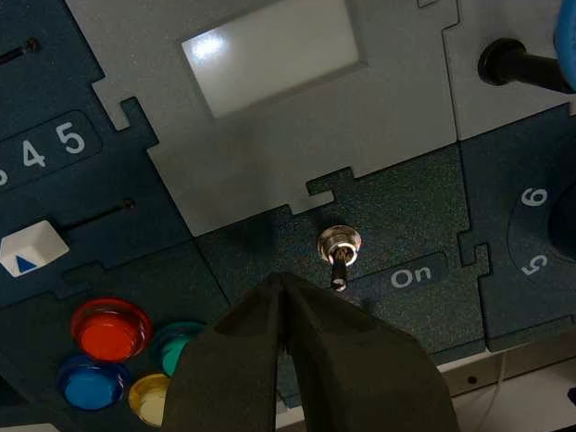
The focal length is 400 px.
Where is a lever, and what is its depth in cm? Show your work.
Location: (339, 260)
Opposite edges: (318, 250), (354, 262)
Apparent size = sqrt((354 - 318)^2 + (262 - 250)^2) = 38 px
True size ≈ 1.4 cm
Distance = focal length * true size / apparent size = 400 * 1.4 / 38 = 14.7 cm
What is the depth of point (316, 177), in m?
0.139
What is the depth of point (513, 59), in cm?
11.7
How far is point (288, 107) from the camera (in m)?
0.127
